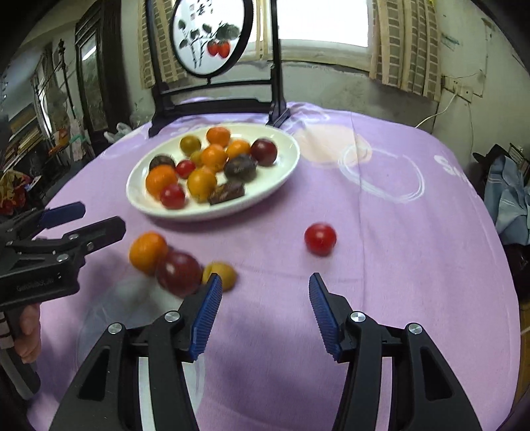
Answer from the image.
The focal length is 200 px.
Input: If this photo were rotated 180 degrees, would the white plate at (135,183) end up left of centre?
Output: No.
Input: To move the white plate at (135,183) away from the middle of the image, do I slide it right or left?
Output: Left.
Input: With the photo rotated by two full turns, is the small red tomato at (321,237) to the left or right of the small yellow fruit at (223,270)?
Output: Right.
